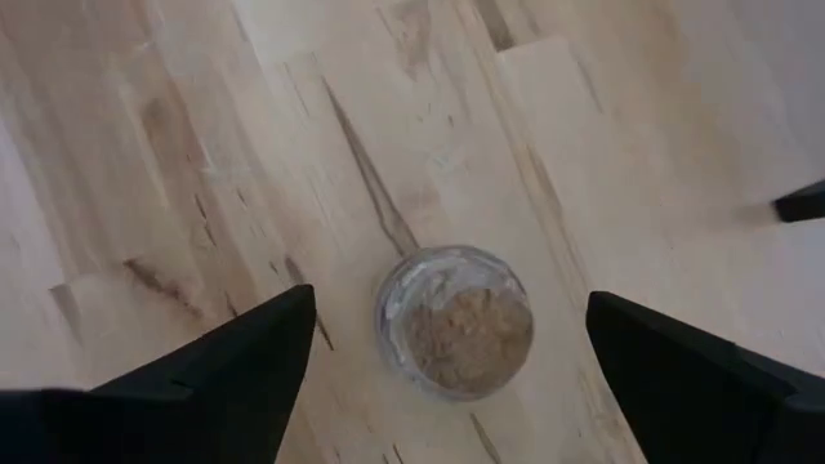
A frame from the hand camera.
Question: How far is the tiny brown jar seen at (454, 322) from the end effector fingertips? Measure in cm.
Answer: 1.3 cm

